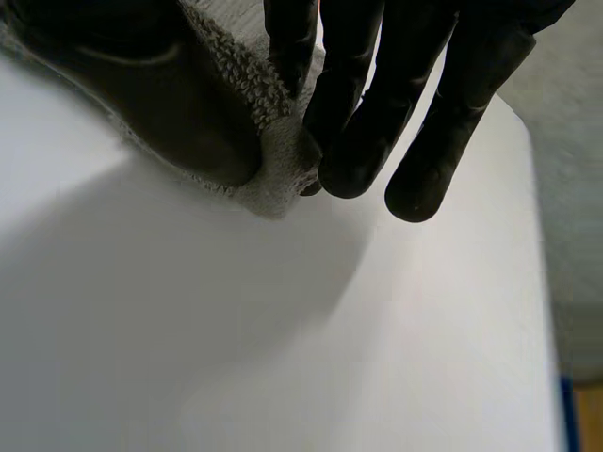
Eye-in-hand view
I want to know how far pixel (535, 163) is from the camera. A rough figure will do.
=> 61 centimetres from the camera.
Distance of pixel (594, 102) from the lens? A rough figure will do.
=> The depth is 53 centimetres.
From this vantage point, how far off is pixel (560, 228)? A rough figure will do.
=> 64 centimetres from the camera.
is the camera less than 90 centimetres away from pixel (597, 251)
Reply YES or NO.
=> YES
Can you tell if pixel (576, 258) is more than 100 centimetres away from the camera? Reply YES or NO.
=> NO
